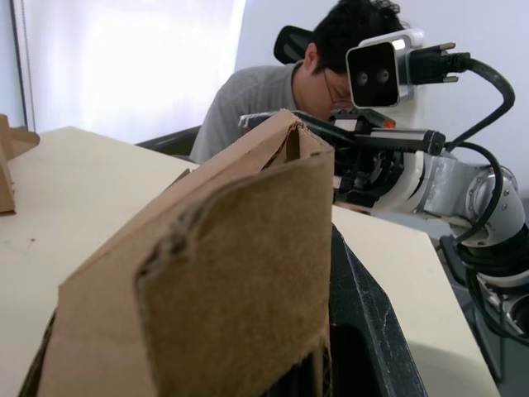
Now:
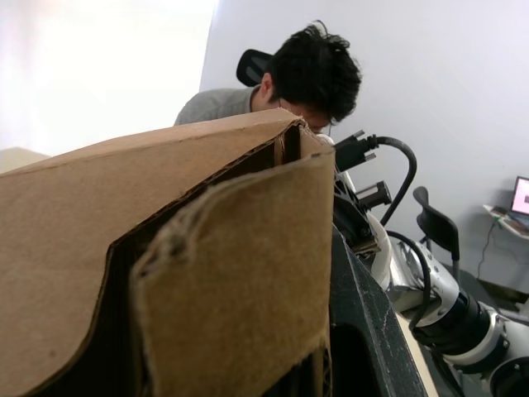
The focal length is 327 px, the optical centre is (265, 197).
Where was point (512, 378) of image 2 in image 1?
out of view
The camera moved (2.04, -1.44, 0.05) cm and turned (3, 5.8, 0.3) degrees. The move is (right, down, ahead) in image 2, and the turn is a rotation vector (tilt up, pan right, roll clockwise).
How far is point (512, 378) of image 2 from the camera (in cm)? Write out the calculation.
Match in image 1: out of view, so can't triangulate
Estimated depth: about 28.0 cm
